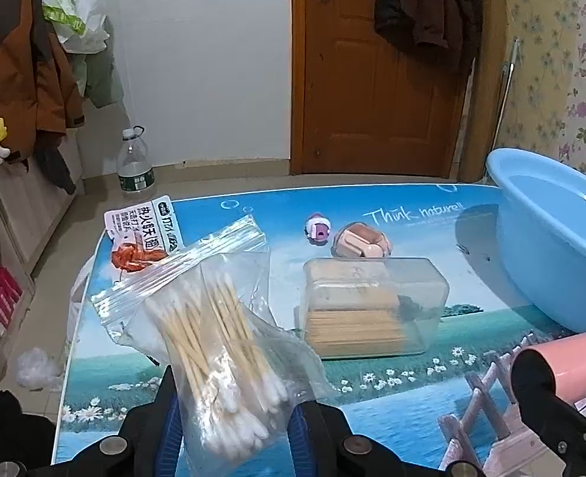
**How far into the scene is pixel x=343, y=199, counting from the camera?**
I'd estimate 41.7 centimetres.

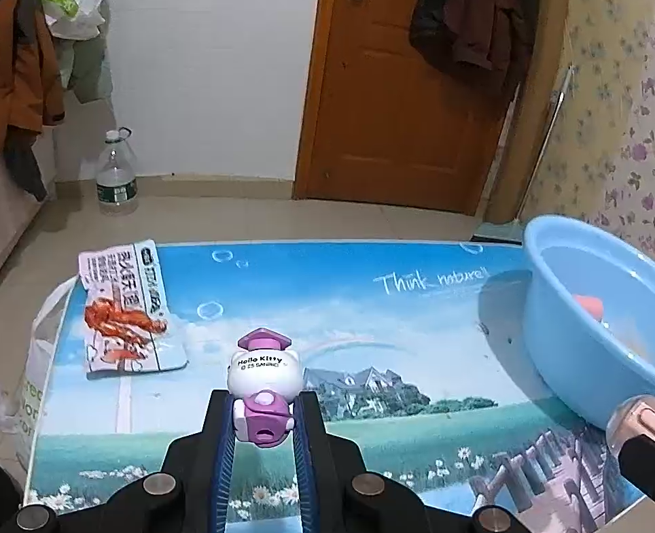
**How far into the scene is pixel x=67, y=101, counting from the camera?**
I'd estimate 125.8 centimetres.

